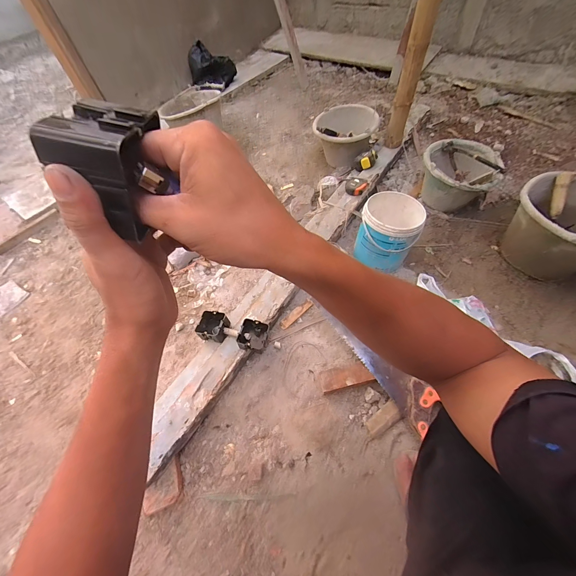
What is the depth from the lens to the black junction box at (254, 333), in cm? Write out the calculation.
Edges: (256, 320), (250, 350)
Physical size across the line of sight ≈ 8.0 cm
Size in the image = sqrt((256 - 250)^2 + (350 - 320)^2) = 31 px
Focal length ≈ 280 px
Distance = focal length * physical size / size in the image = 280 * 8.0 / 31 = 72.3 cm
